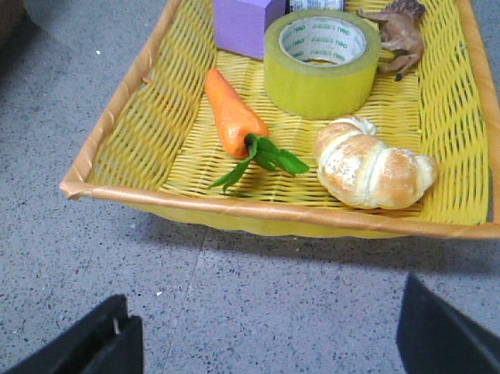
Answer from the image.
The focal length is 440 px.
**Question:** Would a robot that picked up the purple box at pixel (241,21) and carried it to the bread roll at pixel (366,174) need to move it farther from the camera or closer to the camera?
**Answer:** closer

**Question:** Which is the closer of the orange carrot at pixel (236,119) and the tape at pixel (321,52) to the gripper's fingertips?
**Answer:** the orange carrot

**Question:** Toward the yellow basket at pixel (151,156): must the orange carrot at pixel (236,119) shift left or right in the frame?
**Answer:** left

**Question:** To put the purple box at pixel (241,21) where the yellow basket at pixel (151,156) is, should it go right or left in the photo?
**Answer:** left

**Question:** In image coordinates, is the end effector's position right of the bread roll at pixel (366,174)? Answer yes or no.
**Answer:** no

